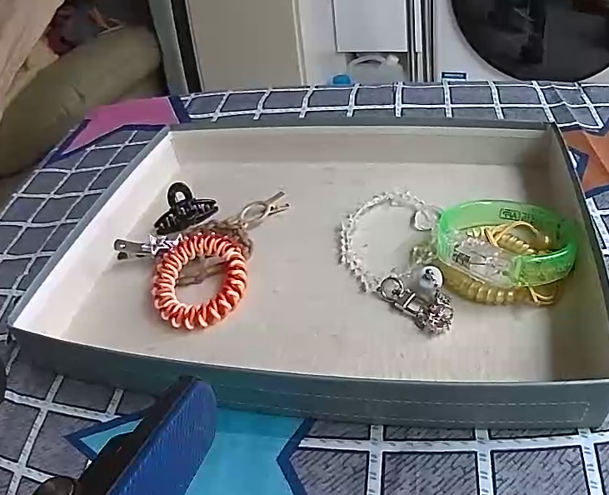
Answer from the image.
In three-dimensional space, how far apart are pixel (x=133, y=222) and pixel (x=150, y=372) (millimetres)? 160 mm.
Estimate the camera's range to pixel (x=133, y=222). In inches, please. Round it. 14 in.
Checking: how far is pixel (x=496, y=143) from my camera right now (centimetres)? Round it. 32 cm.
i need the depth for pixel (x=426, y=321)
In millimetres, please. 233 mm.
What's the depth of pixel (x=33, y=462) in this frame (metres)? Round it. 0.21 m.
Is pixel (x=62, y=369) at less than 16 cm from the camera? No.
